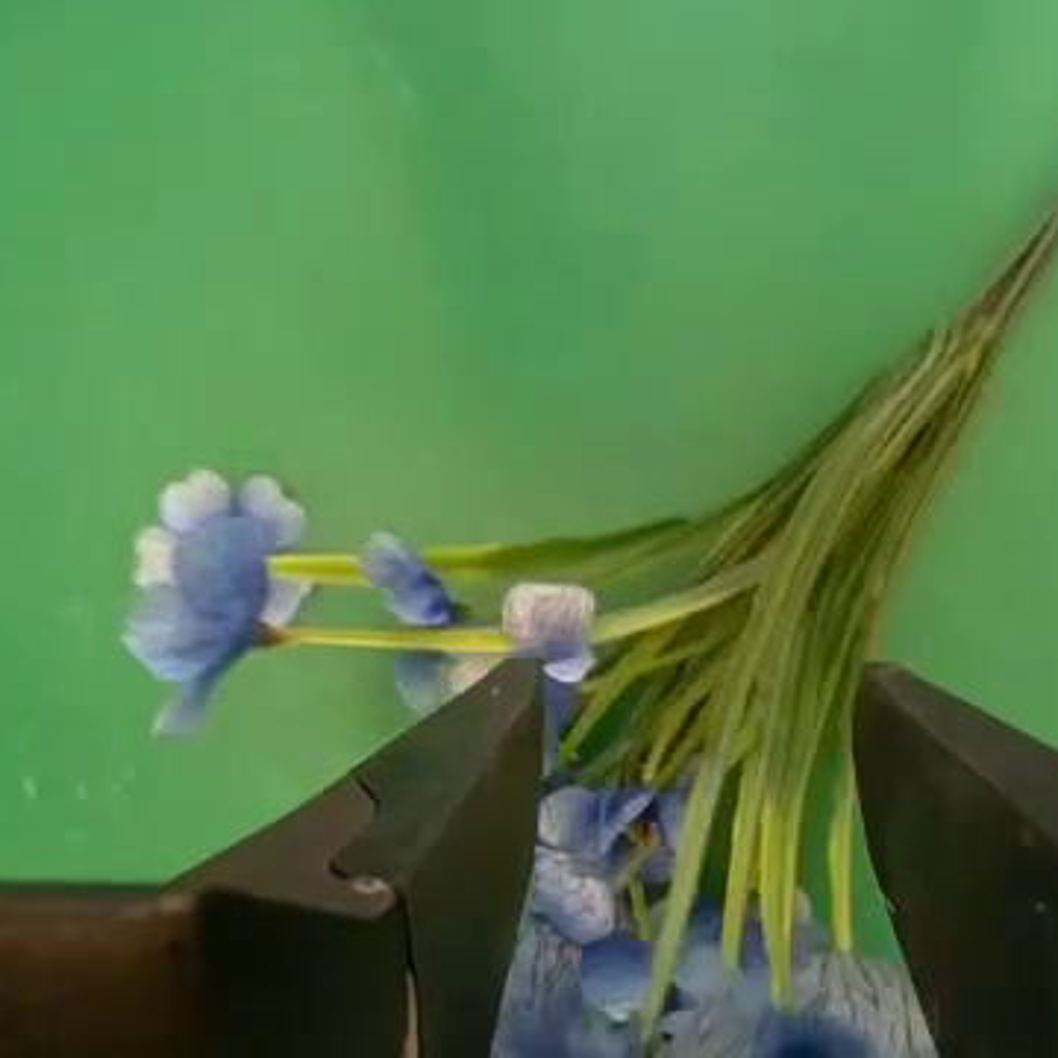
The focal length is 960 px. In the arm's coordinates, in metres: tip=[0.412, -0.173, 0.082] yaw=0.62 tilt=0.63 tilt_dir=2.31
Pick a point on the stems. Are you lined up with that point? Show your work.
Stems: at (774, 733)
Going straight down, the gripper lands at: (680, 751)
Offset right in the image ≈ 0.019 m
Offset up in the image ≈ 0.004 m
Image right, in the arm's axes = (cos(yaw), sin(yaw)) = (cos(0.62), sin(0.62)) = (0.814, 0.581)
Image up, in the arm's axes = (-sin(yaw), cos(yaw)) = (-0.581, 0.814)
Move = offset right · image right + offset up · image up = 0.019 · (0.814, 0.581) + 0.004 · (-0.581, 0.814) = (0.013, 0.014) m
Goal = tip + move = (0.412, -0.173) + (0.013, 0.014) = (0.425, -0.159) m
Distance to move = √(0.013² + 0.014²) = 0.019 m
Lined up (within 0.02 m)? 0.019 < 0.02, so yes
